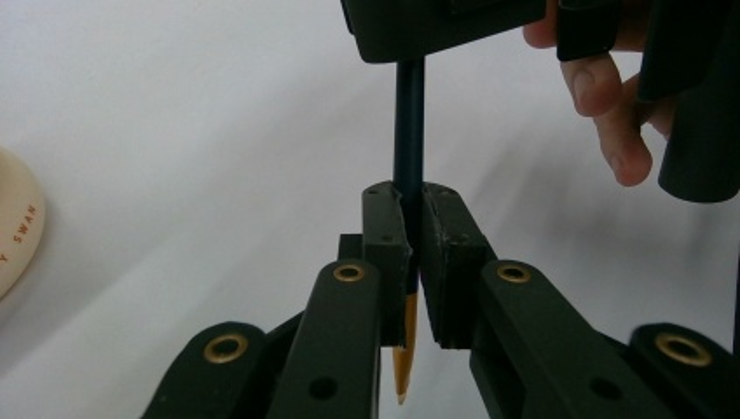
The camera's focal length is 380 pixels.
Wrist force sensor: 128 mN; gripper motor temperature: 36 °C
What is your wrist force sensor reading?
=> 128 mN
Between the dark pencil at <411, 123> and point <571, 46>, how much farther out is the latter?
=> 5.2 cm
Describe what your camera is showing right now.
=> Black gripper jaws hold a slim, dark, pointed stick upright over a pale surface, with a person's fingers at the upper right and part of a round cream object at the left edge.
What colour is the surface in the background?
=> Pale grey-white
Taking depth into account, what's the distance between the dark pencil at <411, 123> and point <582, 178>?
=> 18.4 cm
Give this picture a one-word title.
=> Grip
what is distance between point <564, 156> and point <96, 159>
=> 26.8 cm
